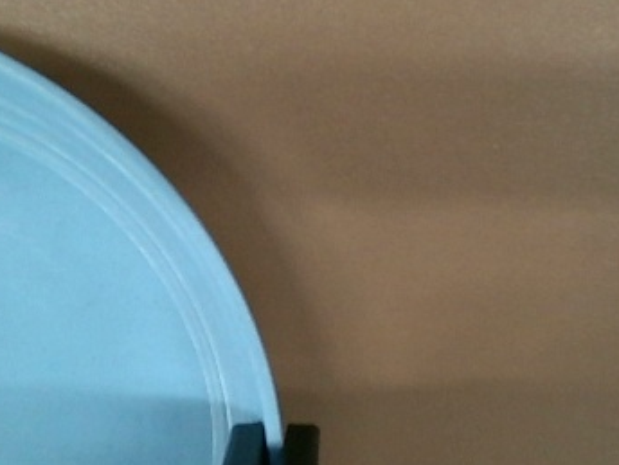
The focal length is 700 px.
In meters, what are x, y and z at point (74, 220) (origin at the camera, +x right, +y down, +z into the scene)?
(-0.052, -0.003, 0.155)

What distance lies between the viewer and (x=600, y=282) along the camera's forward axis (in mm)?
165

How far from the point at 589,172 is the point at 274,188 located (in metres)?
0.072

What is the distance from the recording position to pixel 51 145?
147 millimetres

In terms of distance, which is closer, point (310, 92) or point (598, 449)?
point (310, 92)

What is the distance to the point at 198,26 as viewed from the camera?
15.0cm

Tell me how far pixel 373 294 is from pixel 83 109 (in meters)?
0.077

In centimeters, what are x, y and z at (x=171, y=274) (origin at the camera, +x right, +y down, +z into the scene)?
(-3.1, 0.9, 15.6)

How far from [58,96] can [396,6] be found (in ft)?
0.237

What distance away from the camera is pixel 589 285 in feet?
0.541

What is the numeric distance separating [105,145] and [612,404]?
0.136m

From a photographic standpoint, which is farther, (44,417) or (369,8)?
(44,417)

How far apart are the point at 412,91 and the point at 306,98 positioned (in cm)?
2.4

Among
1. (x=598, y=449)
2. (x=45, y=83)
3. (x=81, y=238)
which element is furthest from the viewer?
(x=598, y=449)

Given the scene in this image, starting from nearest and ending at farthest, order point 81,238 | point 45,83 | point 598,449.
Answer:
point 45,83
point 81,238
point 598,449

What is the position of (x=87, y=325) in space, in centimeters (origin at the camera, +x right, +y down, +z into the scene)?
(-5.1, 2.1, 16.3)

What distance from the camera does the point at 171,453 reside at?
16.8 cm

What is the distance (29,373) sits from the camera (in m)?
0.166

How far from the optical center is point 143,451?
0.554 ft

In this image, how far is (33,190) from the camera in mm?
153

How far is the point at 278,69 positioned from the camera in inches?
5.99

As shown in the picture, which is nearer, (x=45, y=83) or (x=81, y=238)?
(x=45, y=83)

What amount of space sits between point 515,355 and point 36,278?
115 mm
